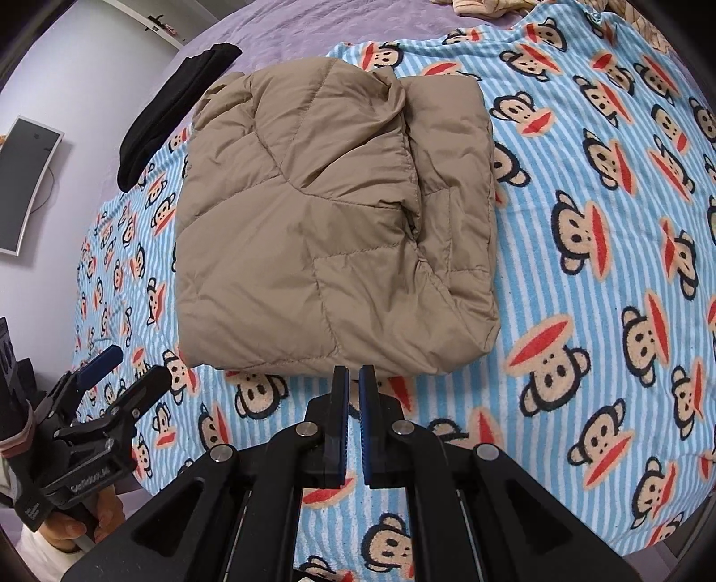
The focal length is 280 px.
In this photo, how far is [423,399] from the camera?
21.1 cm

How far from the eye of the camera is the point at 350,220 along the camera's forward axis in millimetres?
149

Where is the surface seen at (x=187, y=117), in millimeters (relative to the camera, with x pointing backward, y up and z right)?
(-467, 460, -400)

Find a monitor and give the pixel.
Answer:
[27, 179]

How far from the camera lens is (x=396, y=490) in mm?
201

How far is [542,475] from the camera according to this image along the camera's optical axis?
0.530 feet

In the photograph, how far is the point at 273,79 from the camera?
17.1cm

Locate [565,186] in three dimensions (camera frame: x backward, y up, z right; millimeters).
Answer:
(-190, 118, 213)

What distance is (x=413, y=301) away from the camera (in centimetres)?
14.4

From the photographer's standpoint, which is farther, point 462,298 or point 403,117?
point 403,117

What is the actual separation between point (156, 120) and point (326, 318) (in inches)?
28.69

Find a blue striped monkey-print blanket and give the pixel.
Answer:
(604, 251)

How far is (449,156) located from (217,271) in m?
0.178

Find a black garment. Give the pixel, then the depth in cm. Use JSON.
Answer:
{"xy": [175, 112], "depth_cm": 45.2}

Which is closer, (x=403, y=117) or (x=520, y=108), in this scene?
(x=403, y=117)

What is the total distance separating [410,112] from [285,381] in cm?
26.6

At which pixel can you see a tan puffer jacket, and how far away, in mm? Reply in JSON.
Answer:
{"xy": [331, 224], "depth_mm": 153}

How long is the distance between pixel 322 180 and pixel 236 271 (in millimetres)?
81

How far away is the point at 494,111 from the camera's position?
0.744 ft

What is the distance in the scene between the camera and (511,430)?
0.601 feet

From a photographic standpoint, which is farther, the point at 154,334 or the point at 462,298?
the point at 154,334
